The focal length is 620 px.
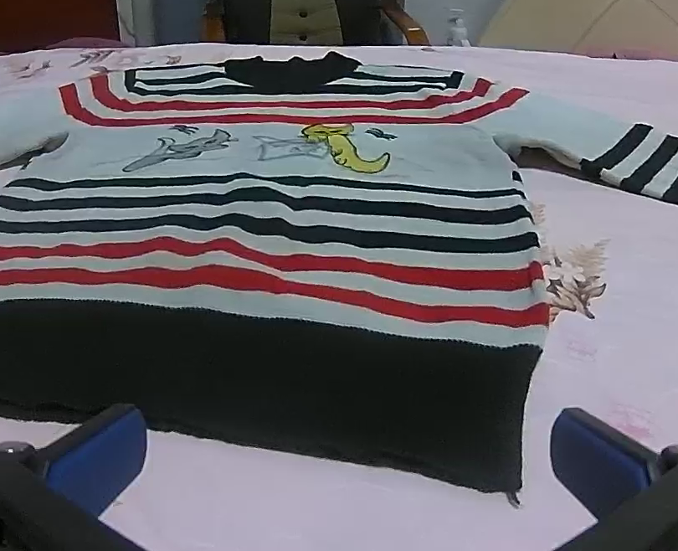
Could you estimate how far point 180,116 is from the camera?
62.2 cm

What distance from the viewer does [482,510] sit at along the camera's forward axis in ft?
0.890

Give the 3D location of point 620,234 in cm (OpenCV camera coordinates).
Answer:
(21.9, -3.2, 45.5)

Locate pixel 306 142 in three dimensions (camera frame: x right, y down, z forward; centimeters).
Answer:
(-3.0, -12.1, 56.5)

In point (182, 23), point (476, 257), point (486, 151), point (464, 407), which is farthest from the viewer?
point (182, 23)

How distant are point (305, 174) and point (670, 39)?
1816 millimetres

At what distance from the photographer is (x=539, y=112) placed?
2.027 ft

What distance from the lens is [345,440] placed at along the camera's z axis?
30.0 cm

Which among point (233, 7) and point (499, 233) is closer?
point (499, 233)

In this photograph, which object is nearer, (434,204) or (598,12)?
(434,204)

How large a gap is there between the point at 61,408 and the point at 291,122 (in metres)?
0.381

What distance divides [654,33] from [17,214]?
197.0cm

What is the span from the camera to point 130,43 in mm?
1840

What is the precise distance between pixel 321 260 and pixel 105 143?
0.290m

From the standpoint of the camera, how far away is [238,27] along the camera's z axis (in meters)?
1.546

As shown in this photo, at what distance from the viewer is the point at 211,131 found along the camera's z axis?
23.36 inches

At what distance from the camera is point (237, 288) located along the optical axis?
1.282ft

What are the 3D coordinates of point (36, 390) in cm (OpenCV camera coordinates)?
(-16.9, 6.4, 31.8)

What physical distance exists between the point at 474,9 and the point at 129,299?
177.0cm

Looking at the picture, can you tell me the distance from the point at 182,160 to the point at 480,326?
314mm

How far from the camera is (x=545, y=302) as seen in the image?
0.382 m

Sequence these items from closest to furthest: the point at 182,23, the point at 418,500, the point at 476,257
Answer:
the point at 418,500 → the point at 476,257 → the point at 182,23

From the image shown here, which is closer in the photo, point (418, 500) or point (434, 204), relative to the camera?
point (418, 500)
